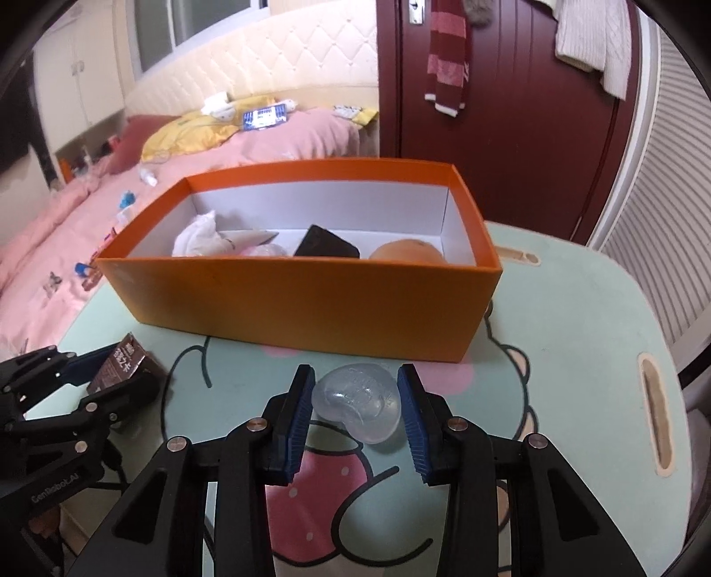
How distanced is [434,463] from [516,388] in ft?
0.315

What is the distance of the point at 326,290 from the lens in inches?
4.50

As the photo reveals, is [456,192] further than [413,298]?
Yes

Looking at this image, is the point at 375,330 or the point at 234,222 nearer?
the point at 375,330

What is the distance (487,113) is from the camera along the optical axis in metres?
0.594

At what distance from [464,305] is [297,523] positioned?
0.402ft

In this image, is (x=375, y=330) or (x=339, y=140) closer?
(x=375, y=330)

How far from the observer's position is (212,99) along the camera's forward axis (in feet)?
2.580

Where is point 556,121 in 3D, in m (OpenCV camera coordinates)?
(0.577, -0.519, 0.501)

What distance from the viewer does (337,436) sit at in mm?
120

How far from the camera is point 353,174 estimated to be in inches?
7.72

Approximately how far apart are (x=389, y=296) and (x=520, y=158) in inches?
33.30

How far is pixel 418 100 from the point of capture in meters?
0.654

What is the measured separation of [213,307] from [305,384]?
7.3cm

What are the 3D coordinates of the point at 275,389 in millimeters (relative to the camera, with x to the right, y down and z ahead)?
(-43, 47, 137)

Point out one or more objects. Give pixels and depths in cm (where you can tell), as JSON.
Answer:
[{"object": "clear kidney-shaped plastic case", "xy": [358, 402]}, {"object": "dark red door", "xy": [502, 111], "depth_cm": 56.7}, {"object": "orange box", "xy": [311, 306], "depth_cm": 12.3}, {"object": "orange fruit", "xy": [407, 251], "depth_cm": 16.7}]

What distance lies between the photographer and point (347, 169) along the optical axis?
0.194 meters

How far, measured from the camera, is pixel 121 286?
0.137m
